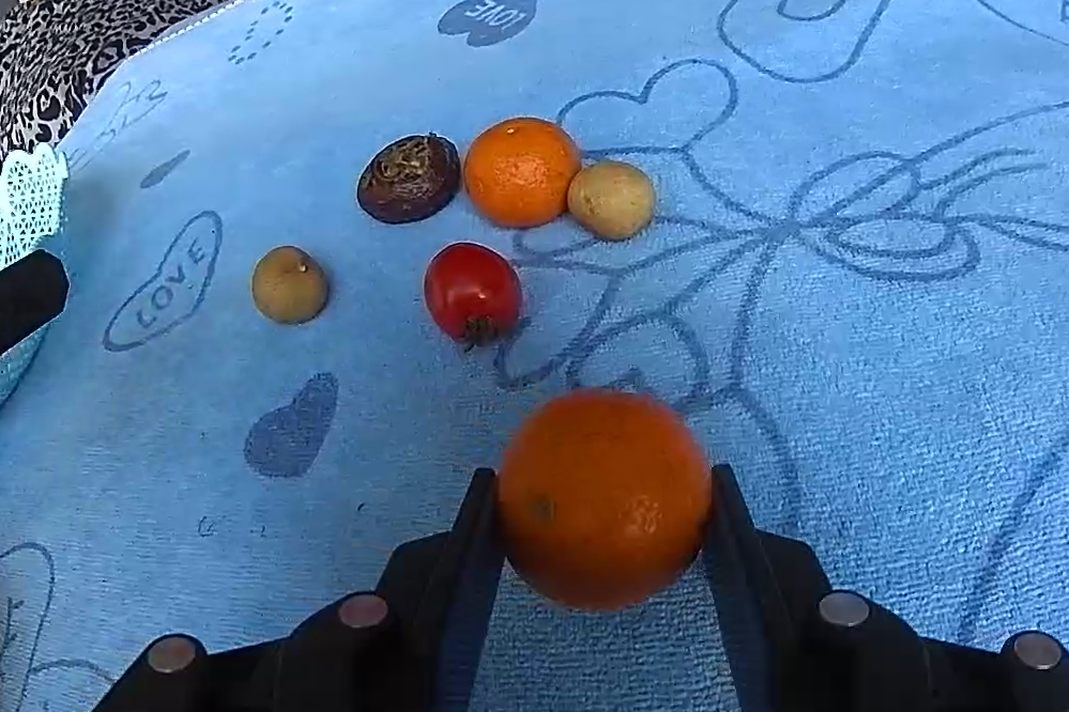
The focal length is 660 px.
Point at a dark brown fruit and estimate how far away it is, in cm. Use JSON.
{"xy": [409, 179], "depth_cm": 22.9}
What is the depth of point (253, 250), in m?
0.246
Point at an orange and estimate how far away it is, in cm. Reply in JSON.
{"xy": [606, 478], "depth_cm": 10.2}
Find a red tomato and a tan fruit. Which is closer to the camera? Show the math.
Red tomato: at (469, 280), depth: about 17.7 cm
Tan fruit: at (611, 198), depth: about 19.9 cm
Comparison: 17.7 < 19.9
Closer to the camera: red tomato
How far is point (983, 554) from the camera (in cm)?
12.0
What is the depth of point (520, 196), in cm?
20.9
